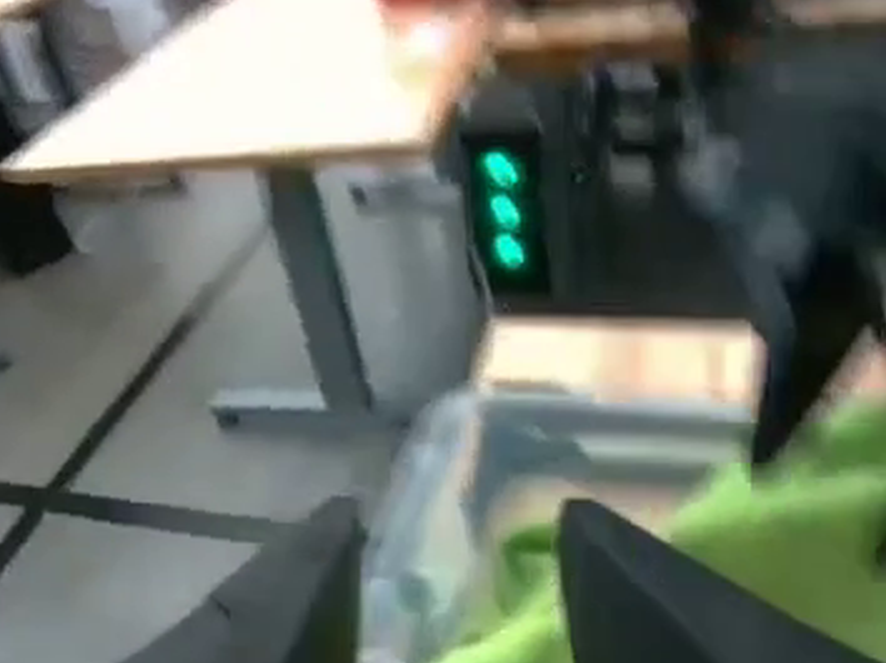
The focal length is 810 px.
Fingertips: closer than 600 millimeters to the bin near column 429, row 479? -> Yep
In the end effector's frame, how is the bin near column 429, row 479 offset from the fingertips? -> 6 millimeters to the right, then 130 millimeters down, then 291 millimeters forward
